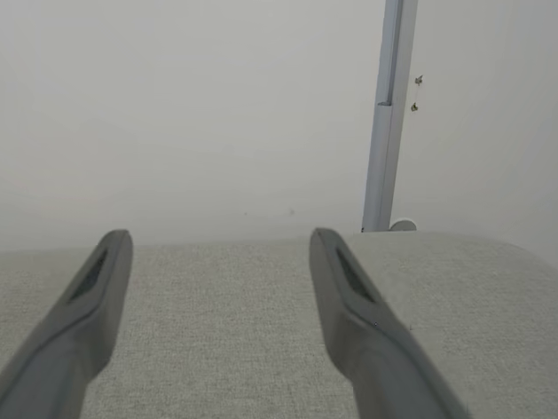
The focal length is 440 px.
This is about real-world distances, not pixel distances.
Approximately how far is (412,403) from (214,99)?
50.0 centimetres

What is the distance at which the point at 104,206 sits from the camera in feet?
1.830

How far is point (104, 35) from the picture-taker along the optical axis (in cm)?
47.1

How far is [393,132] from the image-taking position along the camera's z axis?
0.631m

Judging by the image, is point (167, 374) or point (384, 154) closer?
point (167, 374)

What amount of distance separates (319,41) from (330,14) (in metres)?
0.032

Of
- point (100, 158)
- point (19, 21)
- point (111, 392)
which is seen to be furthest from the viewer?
point (100, 158)

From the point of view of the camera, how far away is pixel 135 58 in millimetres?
489

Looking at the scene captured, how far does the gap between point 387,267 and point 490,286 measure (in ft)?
0.270

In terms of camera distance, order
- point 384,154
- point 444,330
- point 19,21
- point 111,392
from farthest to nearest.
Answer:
point 384,154 > point 19,21 > point 444,330 > point 111,392

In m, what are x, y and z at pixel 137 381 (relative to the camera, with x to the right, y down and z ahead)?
(-0.088, 0.107, 0.275)

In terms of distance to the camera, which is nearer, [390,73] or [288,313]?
[288,313]

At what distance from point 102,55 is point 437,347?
439 millimetres

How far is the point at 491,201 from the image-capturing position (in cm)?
72.4

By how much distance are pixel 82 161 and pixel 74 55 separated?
131mm

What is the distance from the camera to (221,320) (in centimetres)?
33.1

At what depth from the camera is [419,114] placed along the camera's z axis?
63.7 cm

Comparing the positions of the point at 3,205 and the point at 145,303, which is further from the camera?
the point at 3,205

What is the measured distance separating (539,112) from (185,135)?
0.503 metres

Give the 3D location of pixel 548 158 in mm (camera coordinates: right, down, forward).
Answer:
(394, -78, 709)

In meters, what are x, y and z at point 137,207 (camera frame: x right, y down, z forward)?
(-0.187, -0.002, 0.569)

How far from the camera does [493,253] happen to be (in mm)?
472

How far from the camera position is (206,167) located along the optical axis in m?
0.568
